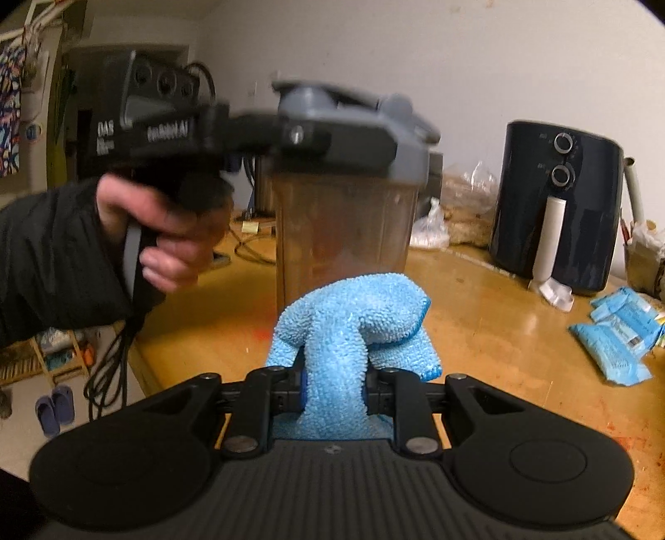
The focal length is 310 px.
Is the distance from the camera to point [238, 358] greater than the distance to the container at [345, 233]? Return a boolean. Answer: True
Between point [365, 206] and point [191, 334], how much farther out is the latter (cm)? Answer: 13.9 cm
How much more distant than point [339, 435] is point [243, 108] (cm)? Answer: 161.1 cm
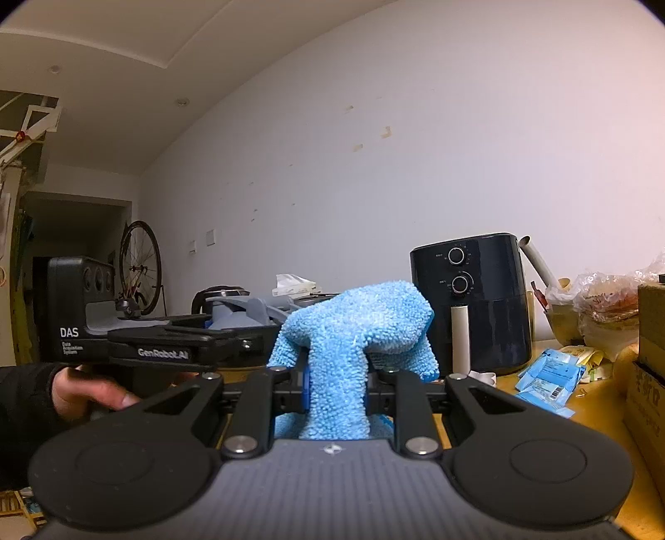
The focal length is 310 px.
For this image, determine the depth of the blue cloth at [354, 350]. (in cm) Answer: 10.3 cm
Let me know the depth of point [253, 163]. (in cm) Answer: 160.8 cm
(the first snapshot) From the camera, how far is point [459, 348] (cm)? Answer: 28.8 cm
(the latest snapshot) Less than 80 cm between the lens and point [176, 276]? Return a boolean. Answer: False
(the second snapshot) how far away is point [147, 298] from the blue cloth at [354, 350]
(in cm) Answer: 239.0 cm
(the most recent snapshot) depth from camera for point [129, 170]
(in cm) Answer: 240.4 cm
